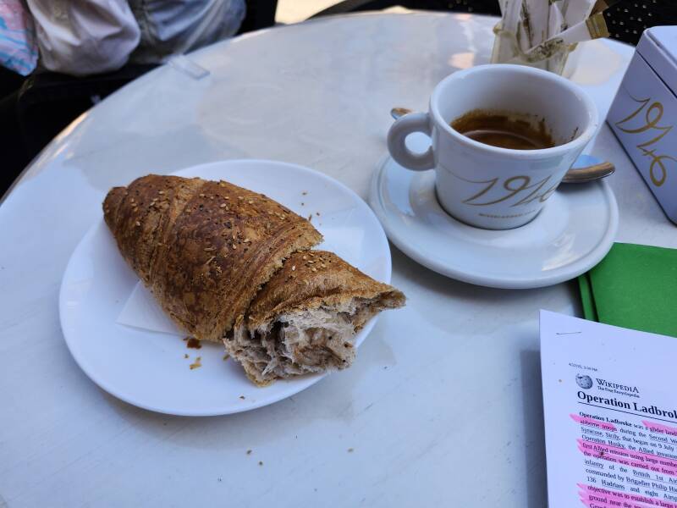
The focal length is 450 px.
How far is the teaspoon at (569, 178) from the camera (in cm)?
29.9
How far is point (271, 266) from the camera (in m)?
0.203
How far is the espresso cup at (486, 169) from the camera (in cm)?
26.3
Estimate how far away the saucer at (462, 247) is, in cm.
28.0
